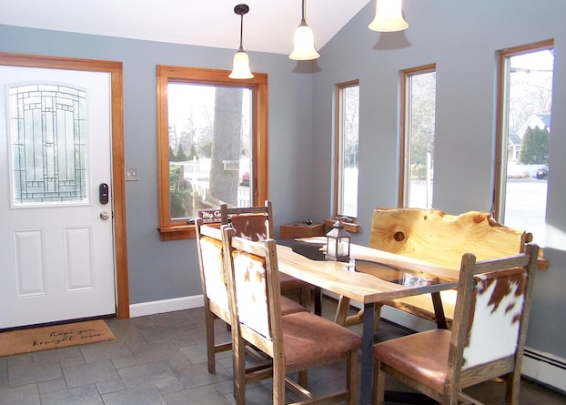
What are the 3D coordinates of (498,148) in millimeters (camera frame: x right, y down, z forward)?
(1347, -336, 3076)

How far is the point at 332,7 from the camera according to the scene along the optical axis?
3976 millimetres

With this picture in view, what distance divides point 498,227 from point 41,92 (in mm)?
3324

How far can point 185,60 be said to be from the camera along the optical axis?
4.16 meters

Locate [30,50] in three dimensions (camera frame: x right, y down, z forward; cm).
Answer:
(-185, -112, 362)

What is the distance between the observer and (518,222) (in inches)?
119

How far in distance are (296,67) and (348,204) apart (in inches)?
54.9

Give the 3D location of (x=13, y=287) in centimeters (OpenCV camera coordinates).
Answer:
(-203, 64, 372)

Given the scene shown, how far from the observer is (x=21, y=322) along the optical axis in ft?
12.4

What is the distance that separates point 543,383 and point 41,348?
3.23m

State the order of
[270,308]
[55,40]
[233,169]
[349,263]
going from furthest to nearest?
[233,169]
[55,40]
[349,263]
[270,308]

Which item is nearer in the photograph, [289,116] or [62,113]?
[62,113]

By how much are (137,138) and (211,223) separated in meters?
0.97

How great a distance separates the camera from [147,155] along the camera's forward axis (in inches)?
160

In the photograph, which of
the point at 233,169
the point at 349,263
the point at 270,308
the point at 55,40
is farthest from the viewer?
the point at 233,169

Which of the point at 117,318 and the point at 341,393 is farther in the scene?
the point at 117,318

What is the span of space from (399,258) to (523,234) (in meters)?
0.66

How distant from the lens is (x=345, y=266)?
254cm

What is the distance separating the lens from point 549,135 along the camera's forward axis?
279 centimetres

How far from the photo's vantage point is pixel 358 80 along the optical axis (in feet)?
13.7

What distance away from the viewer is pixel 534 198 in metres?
2.92

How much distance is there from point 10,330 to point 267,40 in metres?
3.13
